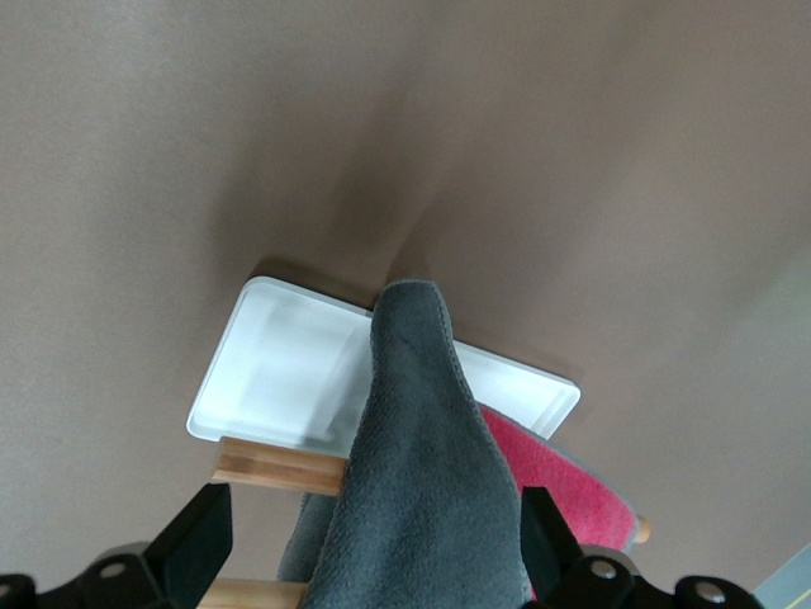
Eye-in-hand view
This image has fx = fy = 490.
Can you confirm the jaws are lined up with the white tray at x=298, y=376 to within 0.025 m? Write 1 for yes and 0 for no.
0
